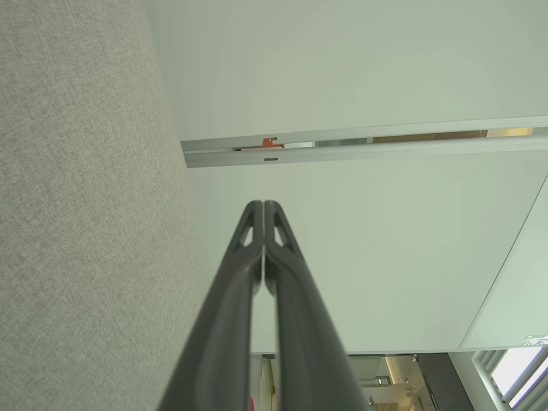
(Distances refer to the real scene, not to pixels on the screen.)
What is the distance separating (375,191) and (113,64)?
0.725m

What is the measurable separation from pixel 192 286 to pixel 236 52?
1.679ft

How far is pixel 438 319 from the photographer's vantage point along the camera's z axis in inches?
43.20

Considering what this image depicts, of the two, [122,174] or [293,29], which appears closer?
[122,174]

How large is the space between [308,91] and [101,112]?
0.543 meters

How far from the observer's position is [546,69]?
0.656m

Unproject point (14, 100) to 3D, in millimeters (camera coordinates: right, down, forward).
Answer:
(-145, -59, 143)

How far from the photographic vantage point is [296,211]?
845 millimetres

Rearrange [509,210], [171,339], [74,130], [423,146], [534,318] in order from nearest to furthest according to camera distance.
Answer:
[74,130]
[171,339]
[423,146]
[509,210]
[534,318]

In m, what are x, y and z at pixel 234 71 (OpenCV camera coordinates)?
(-0.092, -0.312, 0.647)

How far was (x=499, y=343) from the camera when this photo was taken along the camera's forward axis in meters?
1.273

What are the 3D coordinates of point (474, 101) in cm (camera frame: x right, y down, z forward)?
(47.9, -24.9, 69.3)

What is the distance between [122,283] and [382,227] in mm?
792

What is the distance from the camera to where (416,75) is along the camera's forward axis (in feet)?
2.164

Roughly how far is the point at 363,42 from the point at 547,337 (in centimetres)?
146.5

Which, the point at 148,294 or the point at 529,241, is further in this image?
the point at 529,241

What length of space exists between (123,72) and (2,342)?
9.15 inches

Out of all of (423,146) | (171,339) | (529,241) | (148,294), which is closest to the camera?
(148,294)

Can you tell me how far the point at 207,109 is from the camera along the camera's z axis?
2.279 ft

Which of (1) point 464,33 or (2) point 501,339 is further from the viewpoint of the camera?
(2) point 501,339

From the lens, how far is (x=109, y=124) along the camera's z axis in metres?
0.230

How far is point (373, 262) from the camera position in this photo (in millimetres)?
960

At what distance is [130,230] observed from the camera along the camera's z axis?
0.836ft
